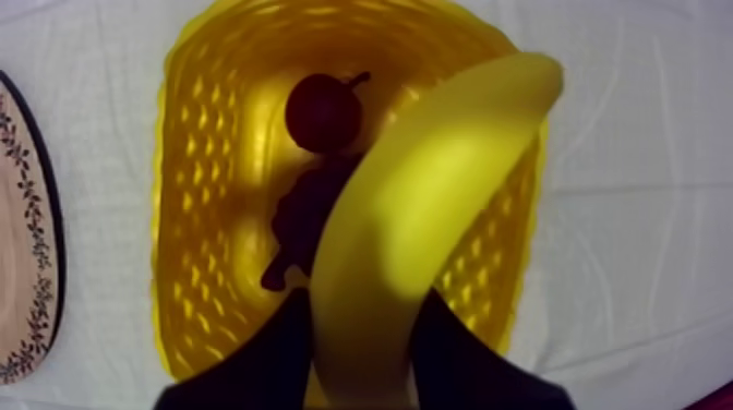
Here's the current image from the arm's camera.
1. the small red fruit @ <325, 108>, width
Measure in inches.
about 1.8 in
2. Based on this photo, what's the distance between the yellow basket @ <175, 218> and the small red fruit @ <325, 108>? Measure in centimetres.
about 11.3 cm
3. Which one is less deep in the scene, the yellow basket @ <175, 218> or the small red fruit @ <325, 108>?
the yellow basket
